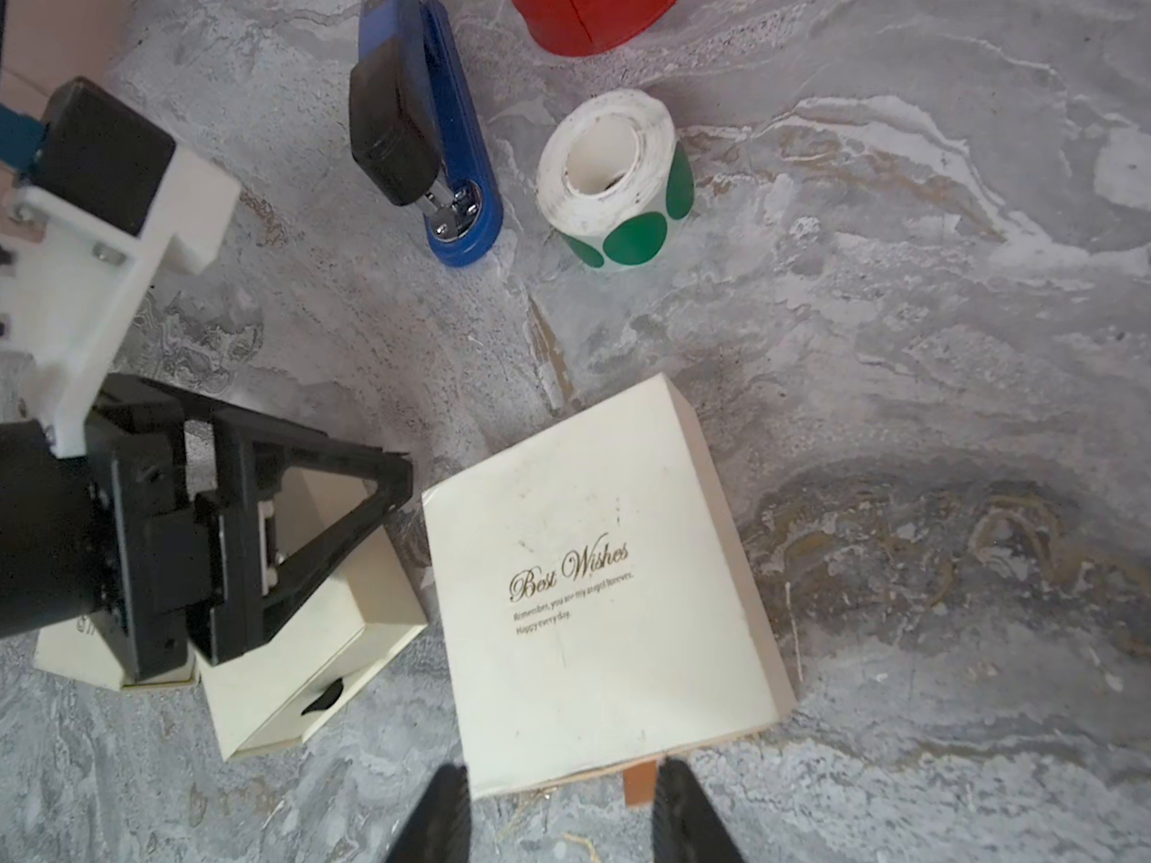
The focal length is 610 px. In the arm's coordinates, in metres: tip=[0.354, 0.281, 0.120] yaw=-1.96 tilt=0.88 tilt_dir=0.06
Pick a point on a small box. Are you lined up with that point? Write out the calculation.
Small box: pixel (616, 660)
Spot straight below the gripper: (700, 747)
Gap right in the image ≈ -0.022 m
Gap up in the image ≈ 0.019 m
Image right, in the arm's axes = (cos(yaw), sin(yaw)) = (cos(-1.96), sin(-1.96)) = (-0.379, -0.925)
Image up, in the arm's axes = (-sin(yaw), cos(yaw)) = (0.925, -0.379)
Move = gap right · image right + gap up · image up = -0.022 · (-0.379, -0.925) + 0.019 · (0.925, -0.379) = (0.026, 0.013) m
Goal = tip + move = (0.354, 0.281) + (0.026, 0.013) = (0.380, 0.294) m
Distance to move = √(0.026² + 0.013²) = 0.029 m
Lined up (within 0.02 m)? 0.029 ≥ 0.02, so no
